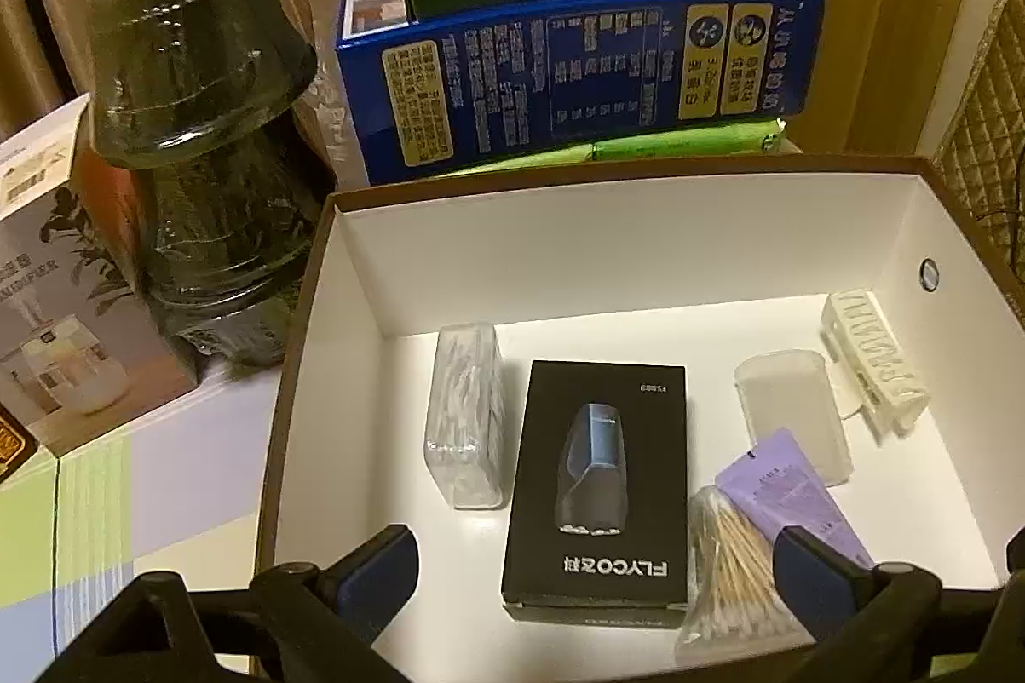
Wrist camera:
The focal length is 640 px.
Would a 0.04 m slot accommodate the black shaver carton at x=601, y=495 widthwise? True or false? False
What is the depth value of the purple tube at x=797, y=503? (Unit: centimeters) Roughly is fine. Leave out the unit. 29
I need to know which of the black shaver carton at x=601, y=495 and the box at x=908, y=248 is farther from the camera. box
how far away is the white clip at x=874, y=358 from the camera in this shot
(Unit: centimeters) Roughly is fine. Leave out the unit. 33
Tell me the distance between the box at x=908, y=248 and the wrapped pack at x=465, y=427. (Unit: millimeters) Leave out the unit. 285
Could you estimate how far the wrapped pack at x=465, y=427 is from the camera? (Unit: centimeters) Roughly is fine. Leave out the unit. 29
